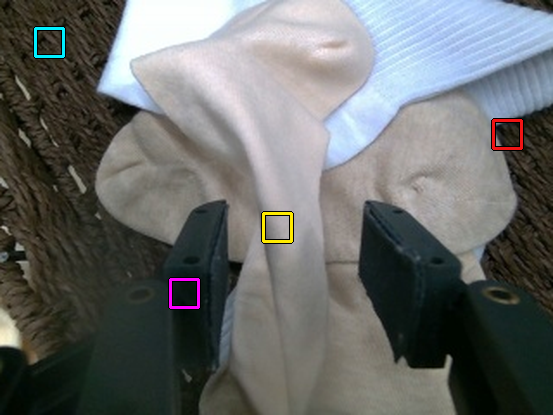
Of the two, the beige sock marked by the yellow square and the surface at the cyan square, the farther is the surface at the cyan square.
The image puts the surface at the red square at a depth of 17 cm.
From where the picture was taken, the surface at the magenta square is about 7 cm away.
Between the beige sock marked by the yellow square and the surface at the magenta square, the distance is 3 cm.
